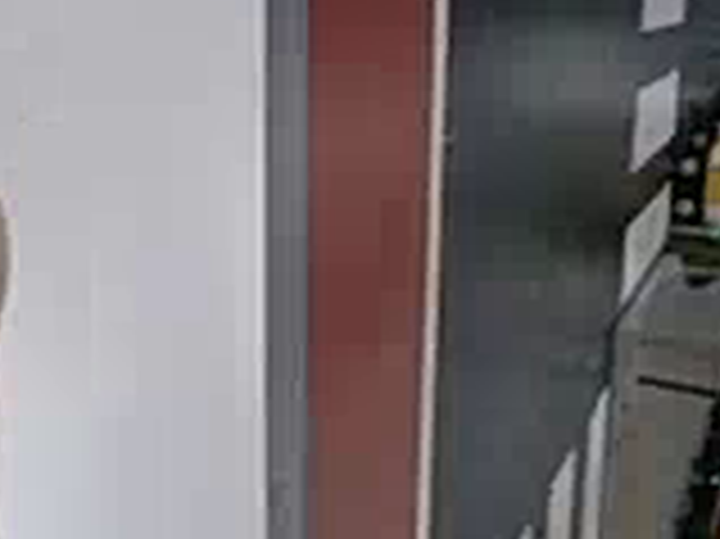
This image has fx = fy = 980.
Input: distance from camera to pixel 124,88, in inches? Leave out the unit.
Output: 18
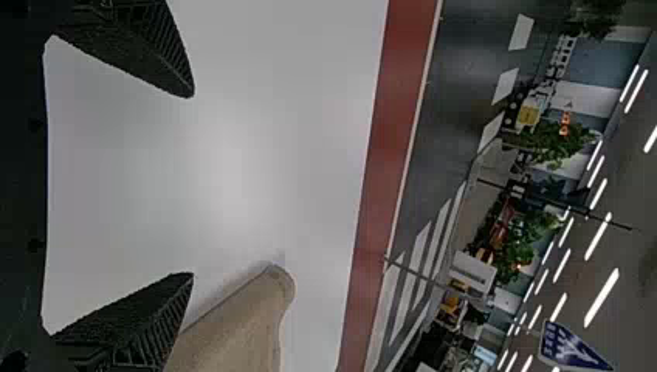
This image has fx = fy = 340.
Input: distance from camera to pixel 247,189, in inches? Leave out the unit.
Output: 14
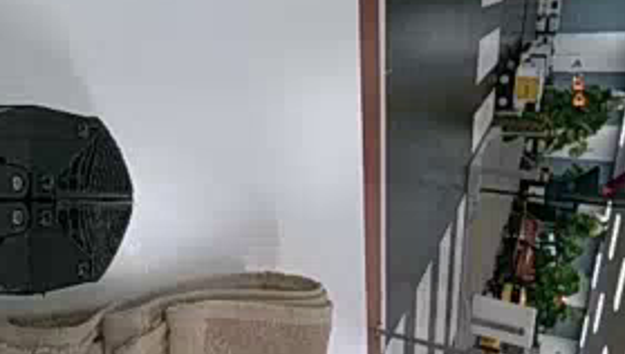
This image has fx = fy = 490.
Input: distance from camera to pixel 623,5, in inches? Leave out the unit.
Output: 520
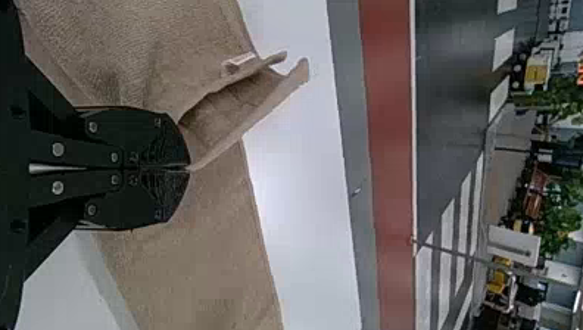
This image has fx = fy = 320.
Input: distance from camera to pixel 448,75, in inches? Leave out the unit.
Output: 146
